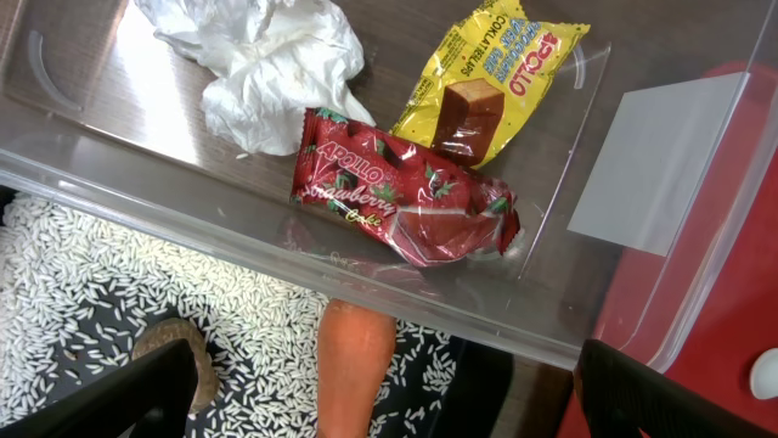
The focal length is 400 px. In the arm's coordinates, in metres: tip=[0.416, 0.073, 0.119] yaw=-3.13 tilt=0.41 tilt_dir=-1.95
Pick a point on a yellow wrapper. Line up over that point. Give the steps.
Yellow wrapper: pixel (501, 54)
Spot straight below the gripper: (367, 310)
Offset right in the image ≈ 0.068 m
Offset up in the image ≈ 0.105 m
Image right, in the arm's axes = (cos(yaw), sin(yaw)) = (cos(-3.13), sin(-3.13)) = (-1.000, -0.012)
Image up, in the arm's axes = (-sin(yaw), cos(yaw)) = (0.012, -1.000)
Move = offset right × image right + offset up × image up = 0.068 × (-1.000, -0.012) + 0.105 × (0.012, -1.000) = (-0.067, -0.106) m
Target = tip + move = (0.416, 0.073) + (-0.067, -0.106) = (0.349, -0.033) m
Distance to move = √((-0.067)² + (-0.106)²) = 0.125 m
Lined up to begin with (within 0.02 m)? 0.125 ≥ 0.02, so no
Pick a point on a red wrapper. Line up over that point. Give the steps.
Red wrapper: pixel (430, 207)
Spot straight below the gripper: (367, 310)
Offset right in the image ≈ 0.035 m
Offset up in the image ≈ 0.033 m
Image right, in the arm's axes = (cos(yaw), sin(yaw)) = (cos(-3.13), sin(-3.13)) = (-1.000, -0.012)
Image up, in the arm's axes = (-sin(yaw), cos(yaw)) = (0.012, -1.000)
Move = offset right × image right + offset up × image up = 0.035 × (-1.000, -0.012) + 0.033 × (0.012, -1.000) = (-0.035, -0.033) m
Target = tip + move = (0.416, 0.073) + (-0.035, -0.033) = (0.381, 0.040) m
Distance to move = √((-0.035)² + (-0.033)²) = 0.048 m
Lined up to begin with (within 0.02 m)? 0.048 ≥ 0.02, so no
